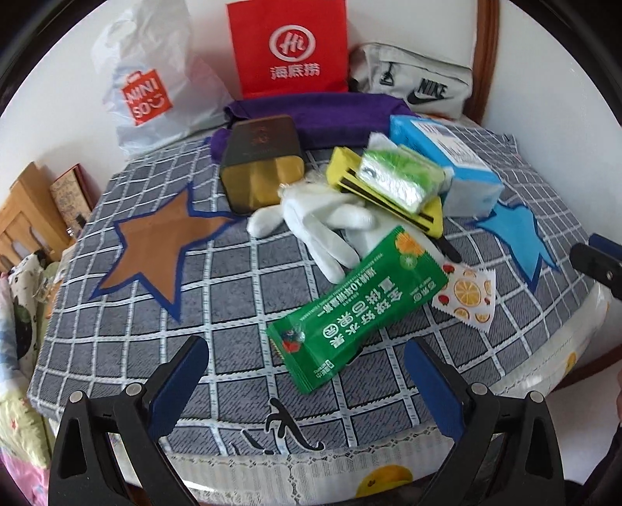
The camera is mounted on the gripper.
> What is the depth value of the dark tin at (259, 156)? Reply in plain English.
Around 0.193 metres.
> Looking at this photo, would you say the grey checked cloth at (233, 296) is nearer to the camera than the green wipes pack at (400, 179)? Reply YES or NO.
NO
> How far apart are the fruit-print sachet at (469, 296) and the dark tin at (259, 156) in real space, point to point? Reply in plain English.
Estimated: 0.220 metres.
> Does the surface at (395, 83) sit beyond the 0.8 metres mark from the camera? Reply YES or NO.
NO
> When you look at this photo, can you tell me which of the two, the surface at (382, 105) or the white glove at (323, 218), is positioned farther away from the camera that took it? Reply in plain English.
The surface at (382, 105) is further away.
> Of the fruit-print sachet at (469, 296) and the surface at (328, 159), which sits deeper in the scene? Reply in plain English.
The farther one is the surface at (328, 159).
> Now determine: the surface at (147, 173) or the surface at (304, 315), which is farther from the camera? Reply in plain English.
It's the surface at (147, 173).
